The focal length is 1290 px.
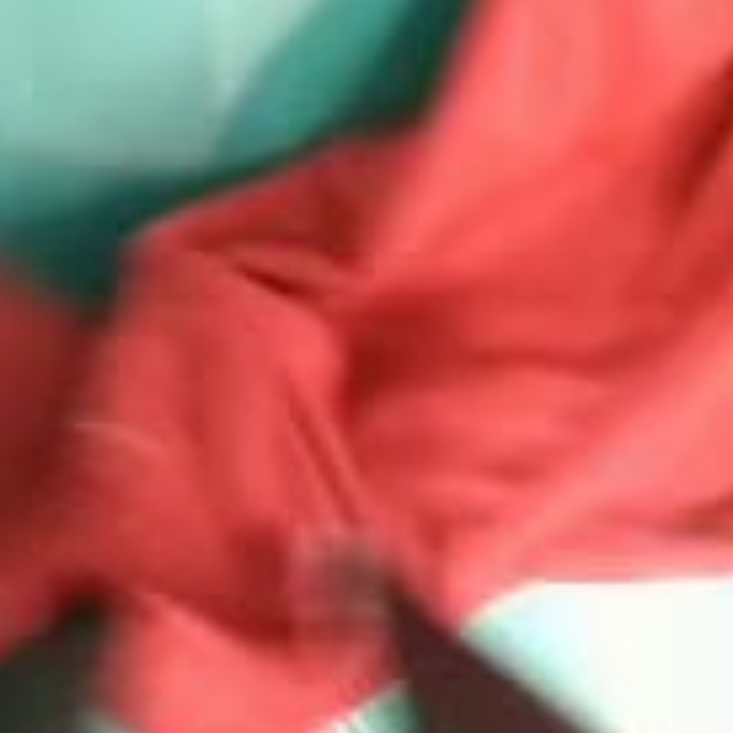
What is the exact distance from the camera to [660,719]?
296 millimetres

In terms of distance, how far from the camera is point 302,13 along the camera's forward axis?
0.648 feet

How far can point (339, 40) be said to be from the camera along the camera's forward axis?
0.660 ft

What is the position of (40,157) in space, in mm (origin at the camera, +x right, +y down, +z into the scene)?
(-48, -31, 185)

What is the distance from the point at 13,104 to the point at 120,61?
17 mm

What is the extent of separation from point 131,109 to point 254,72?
0.020 m

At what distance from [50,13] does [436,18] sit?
62 millimetres

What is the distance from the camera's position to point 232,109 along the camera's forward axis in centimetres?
19.7

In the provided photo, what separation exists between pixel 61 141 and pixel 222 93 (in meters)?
0.026

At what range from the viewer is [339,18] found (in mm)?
200

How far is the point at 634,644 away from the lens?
28.2cm

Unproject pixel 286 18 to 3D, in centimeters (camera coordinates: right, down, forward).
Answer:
(-1.2, -5.3, 19.7)

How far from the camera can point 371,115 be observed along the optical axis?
0.207 m

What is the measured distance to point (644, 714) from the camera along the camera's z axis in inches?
11.52

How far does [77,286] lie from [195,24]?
0.043m

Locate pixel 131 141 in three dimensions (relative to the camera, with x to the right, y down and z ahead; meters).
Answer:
(-0.035, -0.034, 0.191)

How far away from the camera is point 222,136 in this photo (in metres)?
0.197
